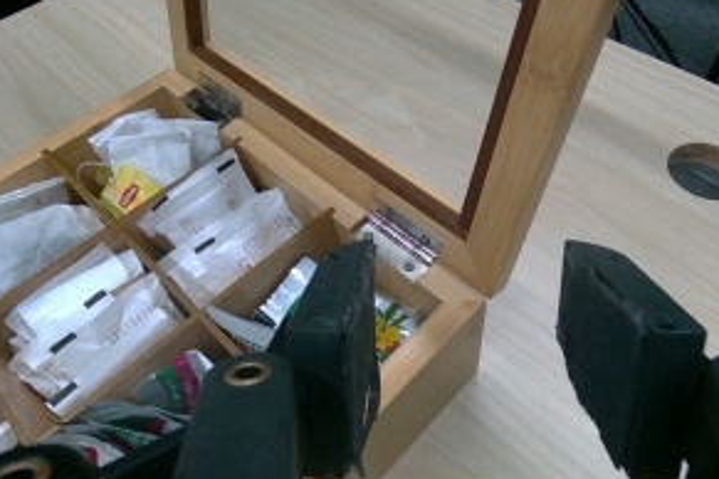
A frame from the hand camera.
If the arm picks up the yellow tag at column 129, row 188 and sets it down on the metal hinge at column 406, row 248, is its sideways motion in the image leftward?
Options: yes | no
no
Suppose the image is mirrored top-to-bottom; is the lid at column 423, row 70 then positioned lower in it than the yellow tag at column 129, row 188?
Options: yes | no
yes
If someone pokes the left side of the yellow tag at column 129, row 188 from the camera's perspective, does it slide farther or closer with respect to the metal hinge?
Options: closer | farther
closer
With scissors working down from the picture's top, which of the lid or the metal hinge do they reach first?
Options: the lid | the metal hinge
the lid
